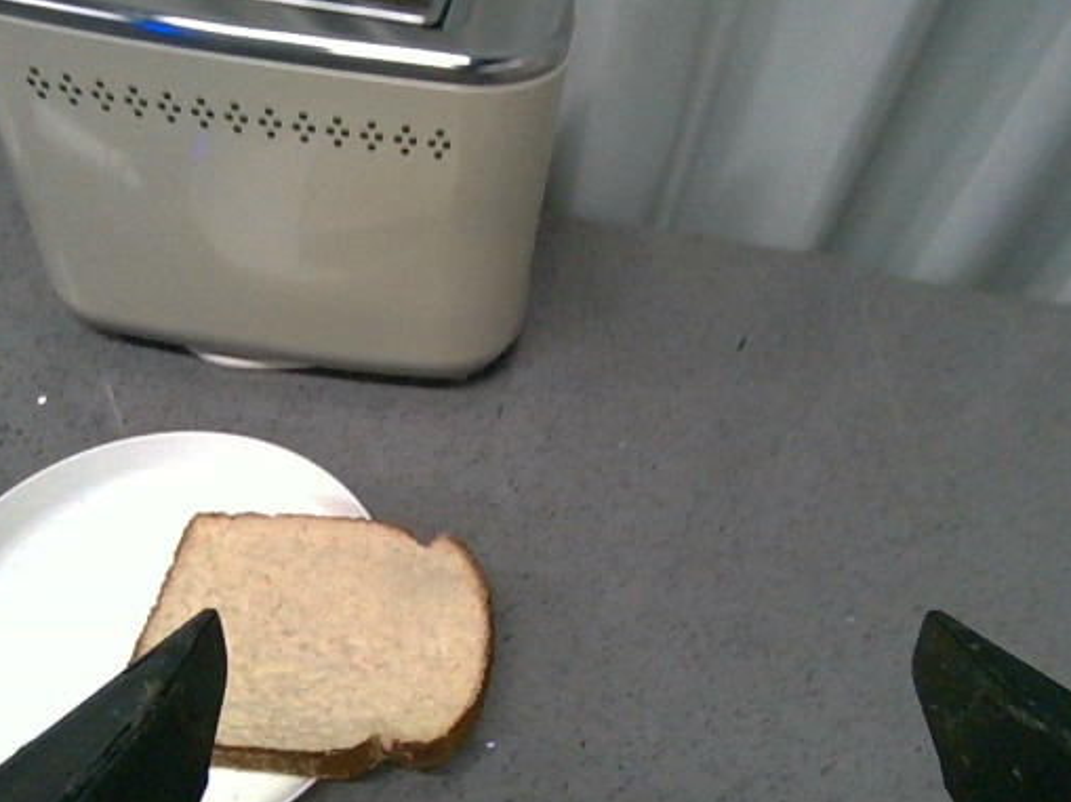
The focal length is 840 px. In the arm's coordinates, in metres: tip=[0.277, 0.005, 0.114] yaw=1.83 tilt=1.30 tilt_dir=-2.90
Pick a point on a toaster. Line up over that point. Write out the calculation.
Toaster: at (276, 135)
Where the gripper would land: below the picture
Gap right in the picture: about -0.089 m
Gap up in the picture: about 0.267 m
Picture right, in the arm's axes = (cos(yaw), sin(yaw)) = (cos(1.83), sin(1.83)) = (-0.256, 0.967)
Picture up, in the arm's axes = (-sin(yaw), cos(yaw)) = (-0.967, -0.256)
Move = gap right * picture right + gap up * picture up = -0.089 * (-0.256, 0.967) + 0.267 * (-0.967, -0.256) = (-0.235, -0.154) m
New position = tip + move = (0.277, 0.005) + (-0.235, -0.154) = (0.042, -0.149) m
Distance to move = sqrt((-0.235)^2 + (-0.154)^2) = 0.281 m
Already lined up (within 0.02 m)? 0.281 >= 0.02, so no
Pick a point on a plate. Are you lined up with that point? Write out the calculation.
Plate: at (74, 550)
Where the gripper would land: below the picture
Gap right in the picture: about -0.170 m
Gap up in the picture: about 0.163 m
Picture right, in the arm's axes = (cos(yaw), sin(yaw)) = (cos(1.83), sin(1.83)) = (-0.256, 0.967)
Picture up, in the arm's axes = (-sin(yaw), cos(yaw)) = (-0.967, -0.256)
Move = gap right * picture right + gap up * picture up = -0.170 * (-0.256, 0.967) + 0.163 * (-0.967, -0.256) = (-0.114, -0.206) m
New position = tip + move = (0.277, 0.005) + (-0.114, -0.206) = (0.163, -0.201) m
Distance to move = sqrt((-0.114)^2 + (-0.206)^2) = 0.235 m
Lined up (within 0.02 m)? 0.235 >= 0.02, so no
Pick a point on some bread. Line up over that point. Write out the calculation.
Bread: at (354, 624)
Where the gripper would land: below the picture
Gap right in the picture: about -0.044 m
Gap up in the picture: about 0.120 m
Picture right, in the arm's axes = (cos(yaw), sin(yaw)) = (cos(1.83), sin(1.83)) = (-0.256, 0.967)
Picture up, in the arm's axes = (-sin(yaw), cos(yaw)) = (-0.967, -0.256)
Move = gap right * picture right + gap up * picture up = -0.044 * (-0.256, 0.967) + 0.120 * (-0.967, -0.256) = (-0.105, -0.073) m
New position = tip + move = (0.277, 0.005) + (-0.105, -0.073) = (0.172, -0.068) m
Distance to move = sqrt((-0.105)^2 + (-0.073)^2) = 0.128 m
Already lined up (within 0.02 m)? 0.128 >= 0.02, so no
